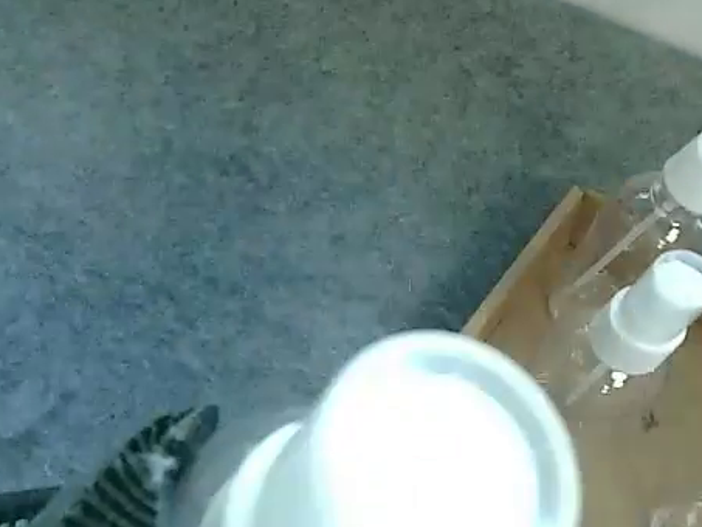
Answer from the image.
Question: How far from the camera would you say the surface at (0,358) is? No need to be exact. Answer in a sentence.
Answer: The surface at (0,358) has a depth from the camera of 32 centimeters.

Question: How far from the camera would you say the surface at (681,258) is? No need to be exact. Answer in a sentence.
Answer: The surface at (681,258) has a depth from the camera of 18 centimeters.

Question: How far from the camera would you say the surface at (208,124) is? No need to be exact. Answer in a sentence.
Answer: The surface at (208,124) has a depth from the camera of 38 centimeters.

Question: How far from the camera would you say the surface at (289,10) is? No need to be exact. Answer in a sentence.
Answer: The surface at (289,10) has a depth from the camera of 41 centimeters.

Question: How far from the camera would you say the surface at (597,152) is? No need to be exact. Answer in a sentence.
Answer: The surface at (597,152) has a depth from the camera of 36 centimeters.

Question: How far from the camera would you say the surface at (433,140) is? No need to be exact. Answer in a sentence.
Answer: The surface at (433,140) has a depth from the camera of 37 centimeters.

